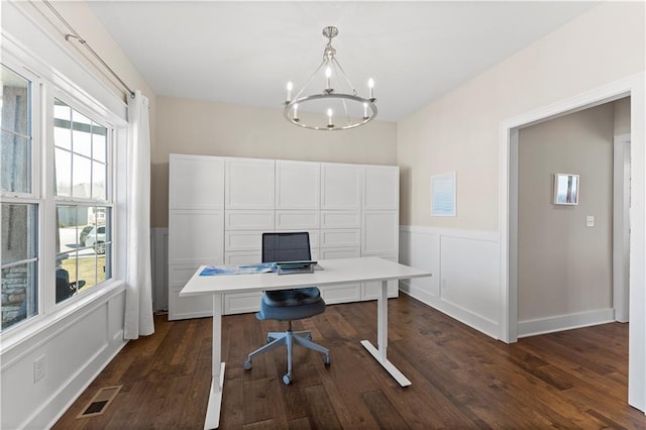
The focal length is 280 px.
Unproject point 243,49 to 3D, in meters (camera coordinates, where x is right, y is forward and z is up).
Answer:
(-0.71, 2.54, 1.49)

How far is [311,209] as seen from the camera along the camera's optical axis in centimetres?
375

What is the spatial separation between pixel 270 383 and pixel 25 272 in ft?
5.39

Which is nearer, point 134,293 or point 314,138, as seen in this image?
point 134,293

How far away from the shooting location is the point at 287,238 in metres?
2.69

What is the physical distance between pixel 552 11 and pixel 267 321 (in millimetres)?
3734

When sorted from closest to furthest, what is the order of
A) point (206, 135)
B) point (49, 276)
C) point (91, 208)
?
point (49, 276) → point (91, 208) → point (206, 135)

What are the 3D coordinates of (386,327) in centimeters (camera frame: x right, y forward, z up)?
(52, 233, -93)

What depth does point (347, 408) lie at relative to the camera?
1787 millimetres

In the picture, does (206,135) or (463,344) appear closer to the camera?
(463,344)

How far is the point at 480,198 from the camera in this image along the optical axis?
9.87 feet

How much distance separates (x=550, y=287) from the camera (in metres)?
2.94

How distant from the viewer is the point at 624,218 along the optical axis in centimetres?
315

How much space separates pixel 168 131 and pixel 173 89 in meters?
0.55

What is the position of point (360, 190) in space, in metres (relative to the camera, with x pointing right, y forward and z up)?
(0.53, 3.95, 0.35)

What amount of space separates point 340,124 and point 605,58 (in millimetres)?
3034

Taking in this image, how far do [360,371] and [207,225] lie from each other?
2.32 meters

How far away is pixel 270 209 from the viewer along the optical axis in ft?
11.8

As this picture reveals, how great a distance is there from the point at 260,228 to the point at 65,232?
1889 mm

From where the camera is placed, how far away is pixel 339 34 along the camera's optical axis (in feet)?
7.53

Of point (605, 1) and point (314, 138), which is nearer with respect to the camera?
point (605, 1)

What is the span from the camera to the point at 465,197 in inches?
126

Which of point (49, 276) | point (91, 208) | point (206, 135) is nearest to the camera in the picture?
point (49, 276)
